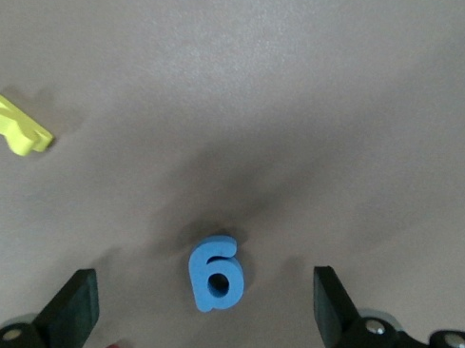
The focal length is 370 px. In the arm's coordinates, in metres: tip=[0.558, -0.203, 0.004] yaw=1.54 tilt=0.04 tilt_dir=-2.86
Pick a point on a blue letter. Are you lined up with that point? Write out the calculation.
Blue letter: pixel (216, 273)
Going straight down, the gripper lands at: (206, 271)
Gap right in the picture ≈ 0.004 m
Gap up in the picture ≈ -0.002 m
Picture right, in the arm's axes = (cos(yaw), sin(yaw)) = (cos(1.54), sin(1.54)) = (0.031, 1.000)
Picture up, in the arm's axes = (-sin(yaw), cos(yaw)) = (-1.000, 0.031)
Move = gap right × picture right + gap up × picture up = 0.004 × (0.031, 1.000) + (-0.002) × (-1.000, 0.031) = (0.002, 0.004) m
New position = tip + move = (0.558, -0.203) + (0.002, 0.004) = (0.560, -0.199) m
Length of the move = √(0.002² + 0.004²) = 0.004 m
Lined up (within 0.02 m)? 0.004 < 0.02, so yes
